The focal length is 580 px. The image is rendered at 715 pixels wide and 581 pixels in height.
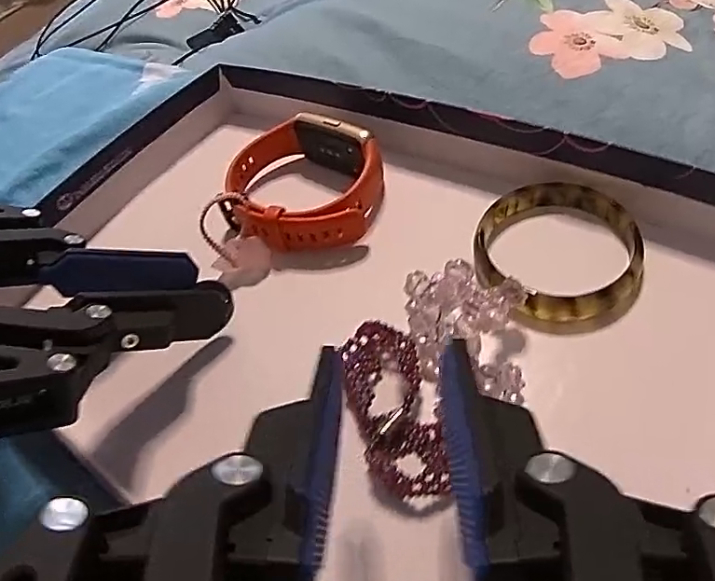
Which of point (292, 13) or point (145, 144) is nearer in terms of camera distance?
point (145, 144)

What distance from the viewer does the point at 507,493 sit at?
0.250 ft

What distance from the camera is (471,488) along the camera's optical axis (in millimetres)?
81

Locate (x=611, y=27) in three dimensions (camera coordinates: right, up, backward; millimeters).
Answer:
(207, 210, -396)

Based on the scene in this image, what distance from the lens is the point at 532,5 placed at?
421 millimetres

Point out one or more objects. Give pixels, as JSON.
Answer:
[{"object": "dark red beaded bracelet", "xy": [398, 416]}, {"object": "mottled brown bangle", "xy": [559, 267]}, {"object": "clear crystal bracelet", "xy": [461, 305]}]

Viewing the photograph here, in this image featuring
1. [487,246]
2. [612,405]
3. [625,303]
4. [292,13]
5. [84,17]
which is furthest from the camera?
[84,17]

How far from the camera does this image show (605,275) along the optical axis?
0.614 feet

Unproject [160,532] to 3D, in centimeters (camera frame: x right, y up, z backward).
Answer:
(-2.6, -3.2, -6.8)

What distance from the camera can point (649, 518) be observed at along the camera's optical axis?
0.071 metres

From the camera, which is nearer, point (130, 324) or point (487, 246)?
point (130, 324)

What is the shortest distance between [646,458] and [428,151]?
0.494 feet

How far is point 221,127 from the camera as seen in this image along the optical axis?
0.295 meters

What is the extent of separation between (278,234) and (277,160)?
63 millimetres

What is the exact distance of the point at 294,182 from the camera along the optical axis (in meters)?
0.251

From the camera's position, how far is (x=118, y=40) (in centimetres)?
69.0

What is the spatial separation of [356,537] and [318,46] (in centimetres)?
42.3

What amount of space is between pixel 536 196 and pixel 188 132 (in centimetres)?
18.0
